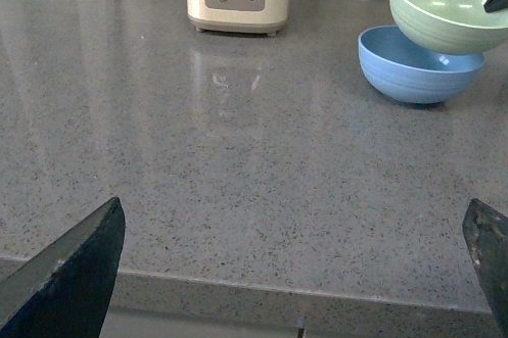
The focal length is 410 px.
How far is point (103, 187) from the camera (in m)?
0.322
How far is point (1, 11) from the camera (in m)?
0.682
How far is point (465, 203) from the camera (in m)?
0.321
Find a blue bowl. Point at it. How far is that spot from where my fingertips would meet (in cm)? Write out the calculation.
Where the fingertips would meet: pixel (288, 213), depth ≈ 10.2 cm
Blue bowl: pixel (406, 70), depth ≈ 40.1 cm
Ahead = object depth − fingertip depth = 40.1 − 10.2 = 29.9 cm
Right of the fingertips ≈ 14.3 cm
Down from the fingertips ≈ -7.7 cm
Distance = √(ahead² + right² + down²) = √(29.9² + 14.3² + (-7.7)²) = 34.0 cm
